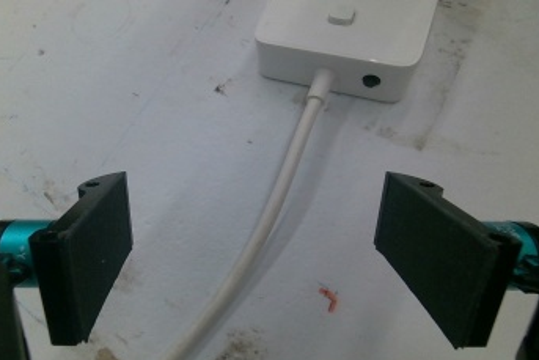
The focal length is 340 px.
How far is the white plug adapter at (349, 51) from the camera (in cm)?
17.1
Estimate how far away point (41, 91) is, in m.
0.248
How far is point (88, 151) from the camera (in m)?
0.218
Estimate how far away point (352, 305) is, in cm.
15.4
